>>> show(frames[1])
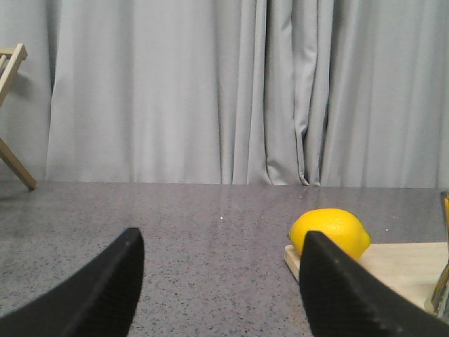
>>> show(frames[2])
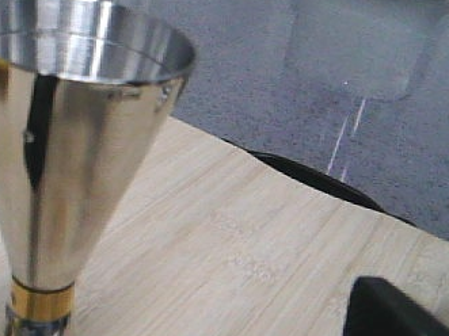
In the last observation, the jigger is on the left.
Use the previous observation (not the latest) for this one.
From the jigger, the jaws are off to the left as seen in the photo.
